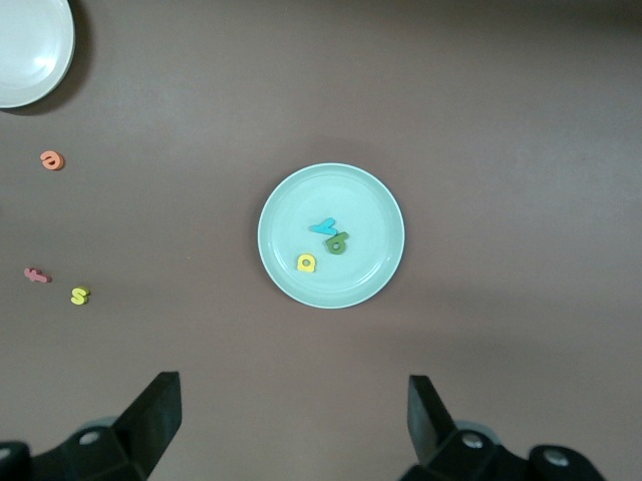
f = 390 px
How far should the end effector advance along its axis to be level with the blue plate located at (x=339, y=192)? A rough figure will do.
0.38 m

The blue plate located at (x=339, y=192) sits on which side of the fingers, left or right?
right

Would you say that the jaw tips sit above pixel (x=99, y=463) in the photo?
yes

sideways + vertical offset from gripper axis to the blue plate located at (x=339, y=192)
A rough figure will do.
right by 0.04 m; up by 0.08 m

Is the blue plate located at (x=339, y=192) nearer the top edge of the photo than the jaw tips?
yes

